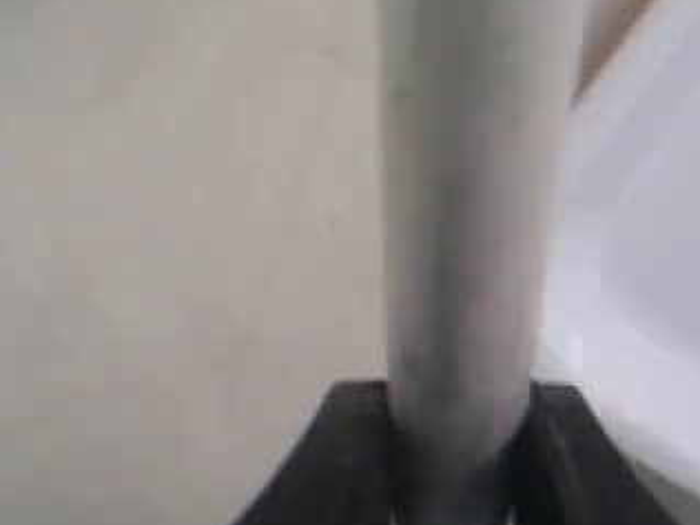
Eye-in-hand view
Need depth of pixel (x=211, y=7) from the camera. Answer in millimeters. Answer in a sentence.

From the viewpoint of this photo, pixel (x=211, y=7) is 164 mm away.

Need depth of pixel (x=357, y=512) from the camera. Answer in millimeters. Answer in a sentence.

From the viewpoint of this photo, pixel (x=357, y=512) is 90 mm away.

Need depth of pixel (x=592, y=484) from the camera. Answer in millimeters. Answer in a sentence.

From the viewpoint of this photo, pixel (x=592, y=484) is 93 mm away.

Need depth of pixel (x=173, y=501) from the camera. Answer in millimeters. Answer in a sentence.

From the viewpoint of this photo, pixel (x=173, y=501) is 194 mm away.

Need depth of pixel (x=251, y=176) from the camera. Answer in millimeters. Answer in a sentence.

From the viewpoint of this photo, pixel (x=251, y=176) is 172 mm away.

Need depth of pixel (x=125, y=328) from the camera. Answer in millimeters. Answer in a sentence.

From the viewpoint of this photo, pixel (x=125, y=328) is 182 mm away.

